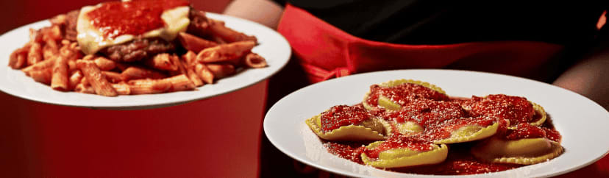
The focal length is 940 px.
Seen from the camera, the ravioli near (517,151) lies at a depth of 71.4 cm.
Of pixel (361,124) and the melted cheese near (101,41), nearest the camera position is pixel (361,124).
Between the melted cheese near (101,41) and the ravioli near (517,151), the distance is 47.4 cm.
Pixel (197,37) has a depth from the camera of 102.3 cm.
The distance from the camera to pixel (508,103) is 77.3 cm.
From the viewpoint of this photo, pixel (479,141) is 72.1 cm away.
